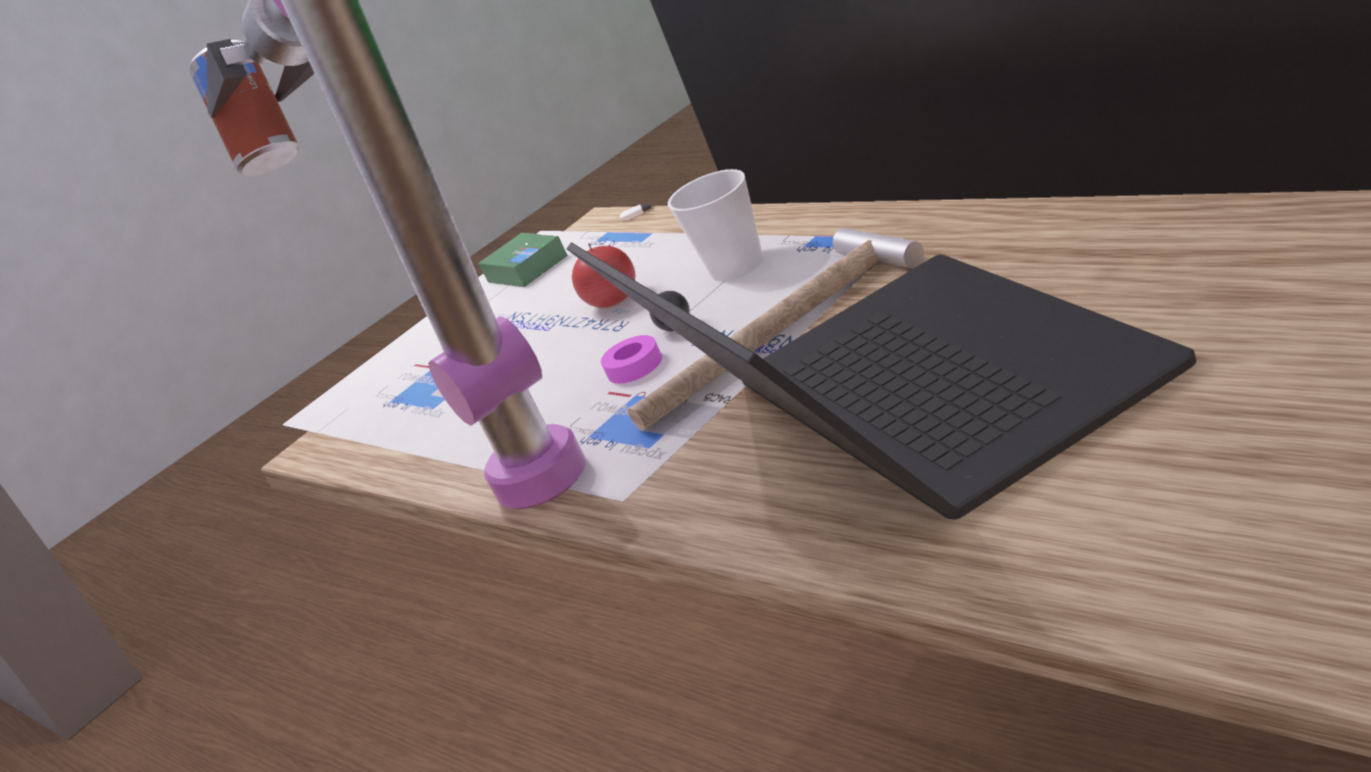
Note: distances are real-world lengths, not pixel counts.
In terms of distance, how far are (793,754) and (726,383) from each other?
38.35 inches

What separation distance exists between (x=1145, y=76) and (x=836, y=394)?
0.606 meters

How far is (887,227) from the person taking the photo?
151.5 centimetres

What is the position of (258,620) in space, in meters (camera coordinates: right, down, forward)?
(-0.926, 0.508, 3.110)

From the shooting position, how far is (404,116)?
1.118 m

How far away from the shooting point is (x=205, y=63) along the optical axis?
1420 mm

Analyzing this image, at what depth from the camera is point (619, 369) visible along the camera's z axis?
1.429 metres

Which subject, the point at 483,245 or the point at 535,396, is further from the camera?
the point at 483,245

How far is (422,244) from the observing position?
1.164 meters

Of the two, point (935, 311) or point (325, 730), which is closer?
point (935, 311)

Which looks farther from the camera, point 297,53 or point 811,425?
point 297,53

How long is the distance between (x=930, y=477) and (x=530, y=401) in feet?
1.268

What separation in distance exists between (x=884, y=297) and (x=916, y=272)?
0.045 m

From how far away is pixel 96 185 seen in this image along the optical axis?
3.835 meters

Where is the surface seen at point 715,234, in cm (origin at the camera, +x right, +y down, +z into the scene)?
(3.2, -16.0, 151.6)

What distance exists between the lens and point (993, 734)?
2.032 m

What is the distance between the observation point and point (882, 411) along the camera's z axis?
3.880 ft
